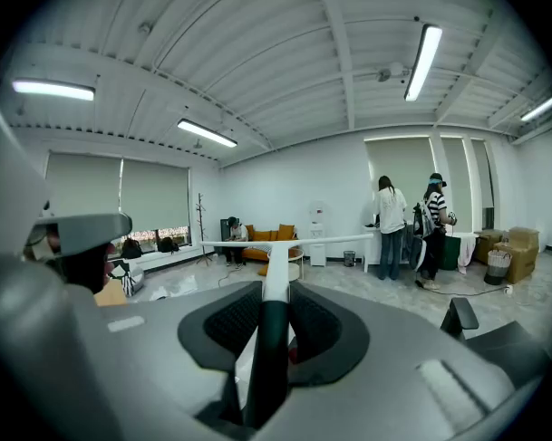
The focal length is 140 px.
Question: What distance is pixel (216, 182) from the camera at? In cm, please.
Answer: 366.1 cm.

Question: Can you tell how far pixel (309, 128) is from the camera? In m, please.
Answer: 2.293 m.

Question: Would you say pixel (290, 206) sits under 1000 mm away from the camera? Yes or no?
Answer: No.

